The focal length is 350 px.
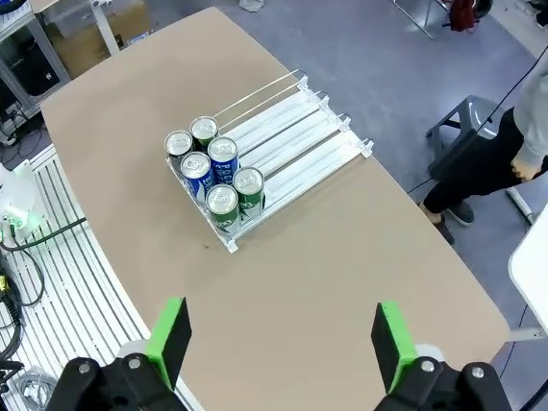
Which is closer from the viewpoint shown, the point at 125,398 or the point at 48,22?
the point at 125,398

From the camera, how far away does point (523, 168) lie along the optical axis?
2.753 feet

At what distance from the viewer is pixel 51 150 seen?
2.912ft

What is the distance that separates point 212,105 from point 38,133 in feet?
5.256

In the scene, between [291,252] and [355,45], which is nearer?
[291,252]

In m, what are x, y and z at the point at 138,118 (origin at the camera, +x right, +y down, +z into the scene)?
(-0.323, -0.209, 0.769)

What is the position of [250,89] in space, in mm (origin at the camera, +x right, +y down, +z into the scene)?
(-57, -281, 807)

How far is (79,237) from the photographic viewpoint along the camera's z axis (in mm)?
792

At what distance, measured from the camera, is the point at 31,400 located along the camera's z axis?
23.95 inches

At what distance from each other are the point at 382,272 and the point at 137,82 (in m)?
0.742

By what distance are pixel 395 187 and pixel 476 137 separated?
987mm

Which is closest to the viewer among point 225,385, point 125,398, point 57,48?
point 125,398

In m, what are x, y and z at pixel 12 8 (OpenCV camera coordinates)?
(-0.504, -0.383, 0.445)

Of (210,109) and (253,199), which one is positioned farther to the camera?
(210,109)

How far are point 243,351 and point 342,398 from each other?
208 millimetres

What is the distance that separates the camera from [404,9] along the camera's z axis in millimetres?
2274

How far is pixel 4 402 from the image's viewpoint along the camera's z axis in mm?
602

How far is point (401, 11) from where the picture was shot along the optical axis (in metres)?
2.271

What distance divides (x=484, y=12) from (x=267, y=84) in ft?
7.216

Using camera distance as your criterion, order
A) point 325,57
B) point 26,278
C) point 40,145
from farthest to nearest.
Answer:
point 325,57 > point 40,145 > point 26,278

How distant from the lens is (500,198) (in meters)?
1.749

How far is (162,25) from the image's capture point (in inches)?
81.70

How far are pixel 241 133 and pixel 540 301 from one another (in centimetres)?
82.7
